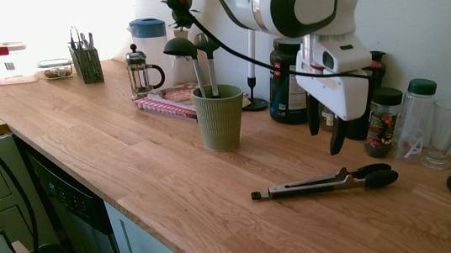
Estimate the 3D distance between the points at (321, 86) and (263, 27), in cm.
15.3
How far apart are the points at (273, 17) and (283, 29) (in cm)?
2.2
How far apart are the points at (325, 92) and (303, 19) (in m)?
0.15
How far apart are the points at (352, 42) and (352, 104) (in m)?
0.10
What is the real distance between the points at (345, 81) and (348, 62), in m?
0.03
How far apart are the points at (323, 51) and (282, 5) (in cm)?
11.2
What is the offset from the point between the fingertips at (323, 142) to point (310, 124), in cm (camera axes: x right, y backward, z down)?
-2.6, -1.5, -3.8
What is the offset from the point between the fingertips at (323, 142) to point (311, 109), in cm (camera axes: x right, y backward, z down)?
-2.5, 0.4, -6.6
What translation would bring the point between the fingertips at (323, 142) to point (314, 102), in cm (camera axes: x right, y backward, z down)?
-2.0, 1.1, -7.8
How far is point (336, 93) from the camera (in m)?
0.54
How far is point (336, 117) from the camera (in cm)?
57.7
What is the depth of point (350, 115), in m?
0.54
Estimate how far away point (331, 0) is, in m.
0.46
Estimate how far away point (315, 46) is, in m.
0.53
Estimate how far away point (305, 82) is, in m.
0.64
